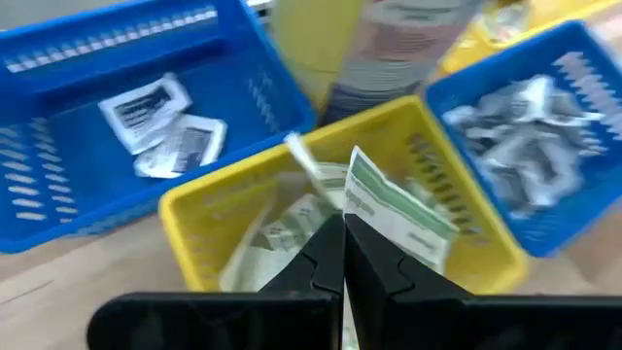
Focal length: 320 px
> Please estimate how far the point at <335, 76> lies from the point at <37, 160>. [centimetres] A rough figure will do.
~17 centimetres
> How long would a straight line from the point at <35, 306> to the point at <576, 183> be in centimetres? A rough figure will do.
roughly 34 centimetres
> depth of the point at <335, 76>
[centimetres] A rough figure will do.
Roughly 16 centimetres from the viewpoint.
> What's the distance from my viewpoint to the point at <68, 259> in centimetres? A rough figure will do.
Depth: 18 centimetres.
